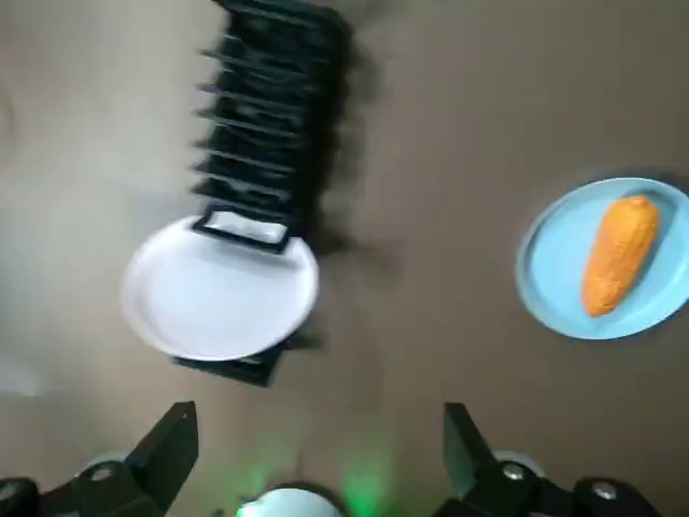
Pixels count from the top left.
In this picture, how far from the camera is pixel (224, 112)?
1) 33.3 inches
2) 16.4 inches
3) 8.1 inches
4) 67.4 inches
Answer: 2)
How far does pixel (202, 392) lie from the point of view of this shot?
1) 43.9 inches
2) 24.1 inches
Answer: 2)
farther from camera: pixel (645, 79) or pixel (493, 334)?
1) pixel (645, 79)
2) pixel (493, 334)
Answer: 2)
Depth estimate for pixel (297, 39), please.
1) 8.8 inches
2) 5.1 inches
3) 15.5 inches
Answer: 3)
